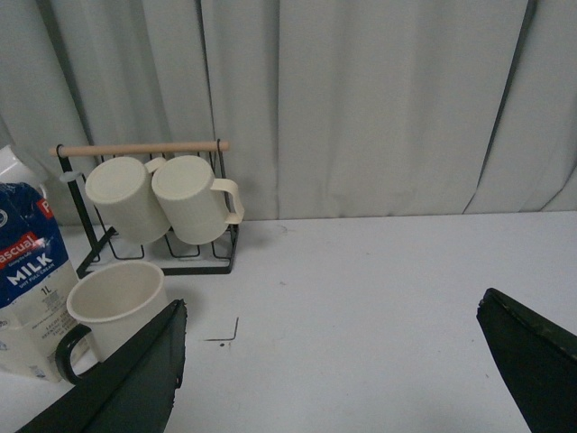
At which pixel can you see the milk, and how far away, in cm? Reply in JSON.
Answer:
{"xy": [32, 289], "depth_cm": 32.3}

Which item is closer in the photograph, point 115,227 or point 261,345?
point 261,345

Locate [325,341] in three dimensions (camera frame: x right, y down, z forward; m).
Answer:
(0.041, 0.139, 0.412)

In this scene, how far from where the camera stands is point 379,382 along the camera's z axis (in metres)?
0.366

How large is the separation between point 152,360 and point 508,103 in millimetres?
593

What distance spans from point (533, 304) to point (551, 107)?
0.286 m

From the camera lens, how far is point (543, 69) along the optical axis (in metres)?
0.483

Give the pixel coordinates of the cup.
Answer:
[113,311]

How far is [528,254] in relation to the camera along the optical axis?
54.7cm

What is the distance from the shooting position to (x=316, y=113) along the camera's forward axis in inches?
20.48

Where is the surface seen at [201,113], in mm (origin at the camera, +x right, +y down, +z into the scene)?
(-126, -155, 515)

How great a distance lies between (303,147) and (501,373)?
1.604 ft

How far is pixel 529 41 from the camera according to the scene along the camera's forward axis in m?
0.467

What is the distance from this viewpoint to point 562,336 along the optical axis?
0.077m

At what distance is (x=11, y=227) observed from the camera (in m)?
0.299

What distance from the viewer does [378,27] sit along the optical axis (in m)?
0.460

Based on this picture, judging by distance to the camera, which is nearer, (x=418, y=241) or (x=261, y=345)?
(x=261, y=345)

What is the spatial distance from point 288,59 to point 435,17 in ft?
0.642
